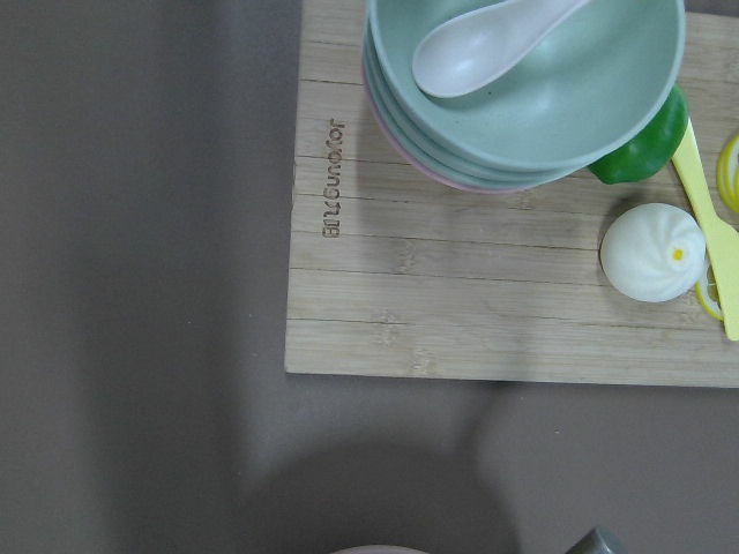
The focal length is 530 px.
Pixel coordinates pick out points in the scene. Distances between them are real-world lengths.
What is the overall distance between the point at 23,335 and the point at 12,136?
12.0cm

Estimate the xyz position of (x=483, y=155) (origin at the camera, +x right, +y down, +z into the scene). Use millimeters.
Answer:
(45, -48, 214)

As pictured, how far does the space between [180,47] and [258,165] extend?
0.275ft

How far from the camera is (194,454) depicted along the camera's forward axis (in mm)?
338

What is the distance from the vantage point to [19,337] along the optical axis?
32.5 cm

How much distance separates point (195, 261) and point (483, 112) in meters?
0.191

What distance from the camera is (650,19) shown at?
0.239 metres

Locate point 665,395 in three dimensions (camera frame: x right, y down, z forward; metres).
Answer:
(0.201, 0.082, 0.363)

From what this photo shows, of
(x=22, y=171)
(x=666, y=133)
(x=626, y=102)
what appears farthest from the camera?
(x=22, y=171)

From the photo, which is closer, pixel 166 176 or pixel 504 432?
pixel 166 176

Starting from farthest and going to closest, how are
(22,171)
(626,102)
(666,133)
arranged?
(22,171) → (666,133) → (626,102)

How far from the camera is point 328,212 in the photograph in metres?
0.321

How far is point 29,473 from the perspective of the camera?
33.0 centimetres

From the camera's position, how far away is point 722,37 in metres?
0.339

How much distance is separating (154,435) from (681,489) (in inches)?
14.03

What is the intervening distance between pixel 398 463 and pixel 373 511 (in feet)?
0.118

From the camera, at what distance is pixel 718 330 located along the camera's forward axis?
0.348m

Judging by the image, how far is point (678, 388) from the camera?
14.31 inches

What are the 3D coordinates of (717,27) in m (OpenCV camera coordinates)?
(0.222, -0.159, 0.339)

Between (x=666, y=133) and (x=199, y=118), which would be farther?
(x=199, y=118)

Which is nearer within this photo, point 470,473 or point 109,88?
point 109,88

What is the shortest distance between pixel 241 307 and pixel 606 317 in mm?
232

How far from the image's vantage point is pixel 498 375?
1.104 ft
